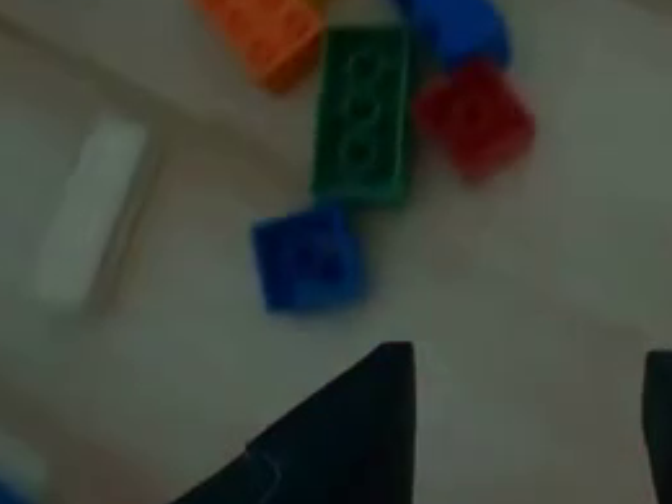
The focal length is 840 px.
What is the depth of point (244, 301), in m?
0.309
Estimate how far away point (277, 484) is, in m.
0.067
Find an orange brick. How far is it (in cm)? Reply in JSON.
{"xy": [264, 19], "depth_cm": 31.1}
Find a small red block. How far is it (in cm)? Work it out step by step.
Position in the image: (471, 115)
Edges: (444, 75), (503, 163)
Apparent size = √((503 - 444)² + (163 - 75)²) = 106 px
Real size ≈ 3.7 cm
Depth = focal length × real size / apparent size = 840 × 3.7 / 106 = 29.3 cm
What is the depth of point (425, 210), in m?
0.306
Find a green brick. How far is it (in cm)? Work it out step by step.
Position in the image: (368, 71)
Edges: (318, 114), (408, 117)
Apparent size = √((408 - 318)² + (117 - 114)²) = 90 px
Real size ≈ 3.2 cm
Depth = focal length × real size / apparent size = 840 × 3.2 / 90 = 29.9 cm
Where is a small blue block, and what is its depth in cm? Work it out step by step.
Position in the image: (311, 267)
Edges: (260, 273), (361, 248)
Apparent size = √((361 - 260)² + (273 - 248)²) = 104 px
Real size ≈ 3.6 cm
Depth = focal length × real size / apparent size = 840 × 3.6 / 104 = 29.1 cm
